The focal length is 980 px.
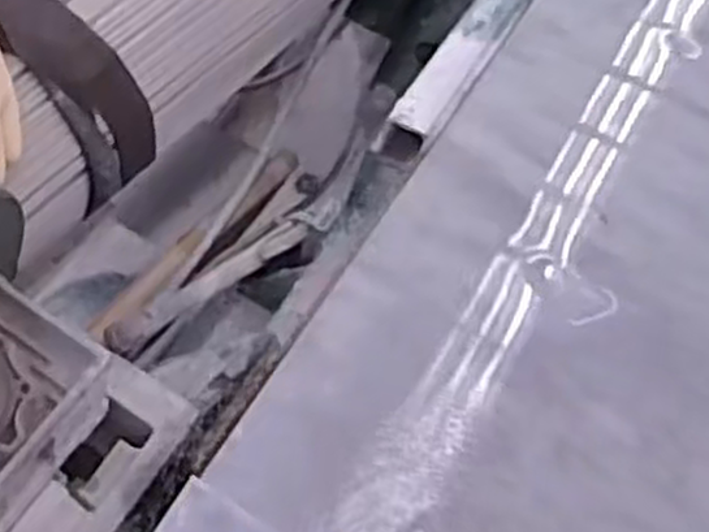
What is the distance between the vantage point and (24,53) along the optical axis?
0.890 metres

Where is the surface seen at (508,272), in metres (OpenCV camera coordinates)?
(0.106, 0.002, 0.796)

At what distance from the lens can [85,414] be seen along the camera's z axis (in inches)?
25.28

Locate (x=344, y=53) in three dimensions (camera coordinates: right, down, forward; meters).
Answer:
(-0.028, -0.418, 1.961)

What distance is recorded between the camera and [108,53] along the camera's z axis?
896 millimetres

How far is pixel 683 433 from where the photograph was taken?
0.779 metres

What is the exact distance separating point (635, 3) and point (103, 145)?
0.509 metres

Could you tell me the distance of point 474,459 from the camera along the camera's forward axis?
71.2 centimetres

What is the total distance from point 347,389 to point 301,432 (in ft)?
0.157

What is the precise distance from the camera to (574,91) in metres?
0.912

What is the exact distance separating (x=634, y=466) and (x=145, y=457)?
0.330 metres

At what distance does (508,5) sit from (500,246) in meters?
0.286

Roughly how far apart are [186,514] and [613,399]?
0.322 meters

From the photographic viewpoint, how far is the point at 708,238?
33.87 inches

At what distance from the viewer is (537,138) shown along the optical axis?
87.8cm

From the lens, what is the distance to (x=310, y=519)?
661mm

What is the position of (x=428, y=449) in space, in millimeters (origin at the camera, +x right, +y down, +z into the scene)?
(42, 120, 708)
